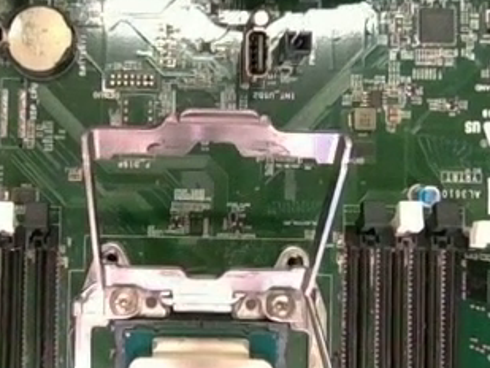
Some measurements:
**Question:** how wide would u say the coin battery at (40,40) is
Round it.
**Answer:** The coin battery at (40,40) is roughly 2 cm across.

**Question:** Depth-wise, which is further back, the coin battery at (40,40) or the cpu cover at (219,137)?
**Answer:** Between the coin battery at (40,40) and the cpu cover at (219,137), the greater distance from the camera belongs to the coin battery.

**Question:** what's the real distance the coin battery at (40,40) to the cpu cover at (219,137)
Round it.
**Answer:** The segment joining the coin battery at (40,40) and the cpu cover at (219,137) has a length of 8 cm.

